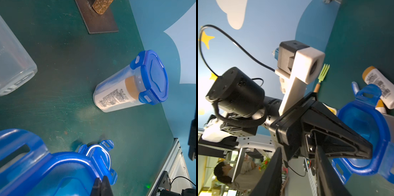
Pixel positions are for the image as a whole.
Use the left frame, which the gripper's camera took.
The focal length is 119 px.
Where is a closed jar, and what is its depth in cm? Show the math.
Location: (119, 76)
Edges: (96, 86), (167, 75)
Apparent span = sqrt((167 - 96)^2 + (86 - 75)^2) = 72 px
True span ≈ 14.0 cm
Depth = focal length * true span / apparent span = 119 * 14.0 / 72 = 23.1 cm
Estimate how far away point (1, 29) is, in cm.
12.5
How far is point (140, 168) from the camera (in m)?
0.35
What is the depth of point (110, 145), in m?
0.28
